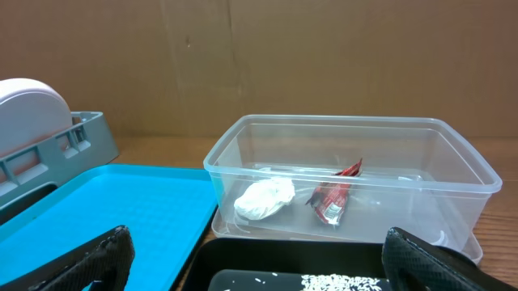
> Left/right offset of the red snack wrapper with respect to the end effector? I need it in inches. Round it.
right 3 inches
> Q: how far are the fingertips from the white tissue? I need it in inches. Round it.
11 inches
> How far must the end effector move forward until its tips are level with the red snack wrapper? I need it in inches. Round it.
7 inches
